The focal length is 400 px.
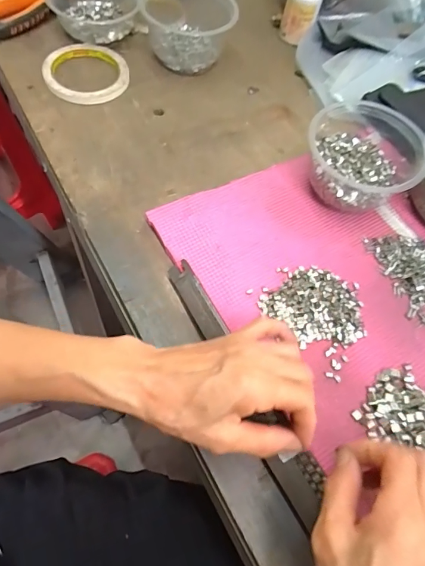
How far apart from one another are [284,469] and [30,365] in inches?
7.62

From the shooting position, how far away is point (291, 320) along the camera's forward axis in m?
0.353

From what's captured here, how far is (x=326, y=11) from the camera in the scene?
575mm

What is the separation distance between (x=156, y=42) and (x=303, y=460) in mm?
512

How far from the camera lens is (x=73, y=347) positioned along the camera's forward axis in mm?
277

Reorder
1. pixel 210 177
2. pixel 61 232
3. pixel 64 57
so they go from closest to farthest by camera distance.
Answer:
pixel 210 177
pixel 64 57
pixel 61 232

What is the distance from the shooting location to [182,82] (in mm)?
500

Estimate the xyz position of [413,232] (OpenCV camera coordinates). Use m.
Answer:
(0.210, -0.052, 0.422)

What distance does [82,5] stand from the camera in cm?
51.6

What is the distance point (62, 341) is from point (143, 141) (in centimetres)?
26.4

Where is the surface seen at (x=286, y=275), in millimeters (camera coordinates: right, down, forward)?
(69, -7, 376)

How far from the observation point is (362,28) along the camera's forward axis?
536 mm

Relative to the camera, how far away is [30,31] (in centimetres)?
50.4

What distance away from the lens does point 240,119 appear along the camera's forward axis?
1.590 ft

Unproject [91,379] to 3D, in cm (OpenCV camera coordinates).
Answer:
(-7.8, 6.2, 25.7)

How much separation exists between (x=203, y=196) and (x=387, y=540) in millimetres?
317

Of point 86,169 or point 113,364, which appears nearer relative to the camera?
point 113,364

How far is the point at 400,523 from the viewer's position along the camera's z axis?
0.698 feet

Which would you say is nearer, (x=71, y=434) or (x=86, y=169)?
(x=86, y=169)

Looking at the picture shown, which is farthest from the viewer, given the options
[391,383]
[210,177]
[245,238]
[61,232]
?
[61,232]

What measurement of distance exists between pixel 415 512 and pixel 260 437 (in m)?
0.094

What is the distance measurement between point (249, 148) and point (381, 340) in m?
0.259
